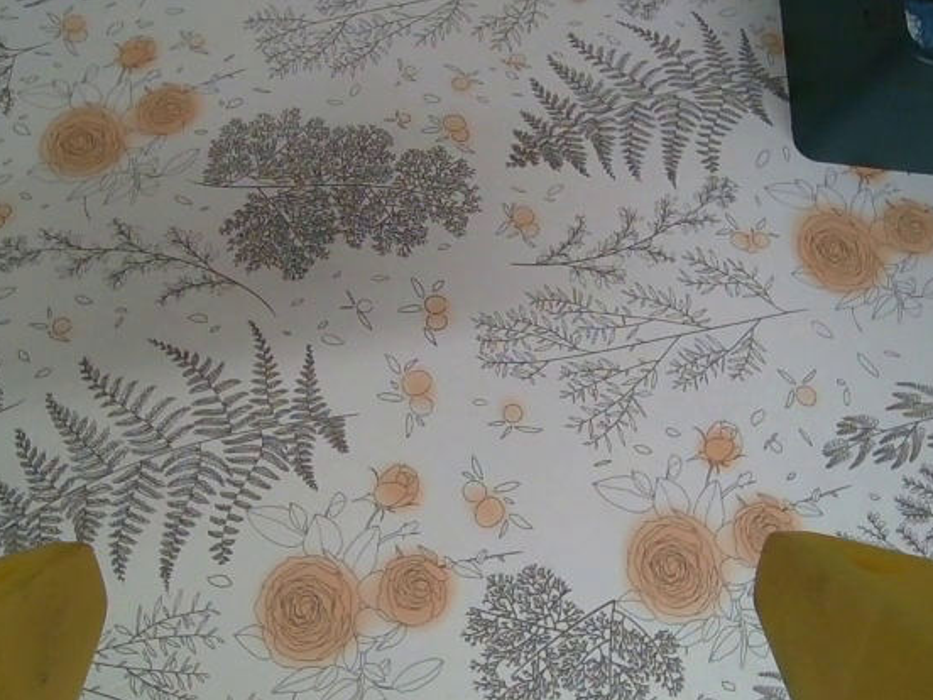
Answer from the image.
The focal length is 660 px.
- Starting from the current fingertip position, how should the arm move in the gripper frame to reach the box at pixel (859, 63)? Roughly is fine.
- Right 0.19 m, up 0.05 m and forward 0.24 m.
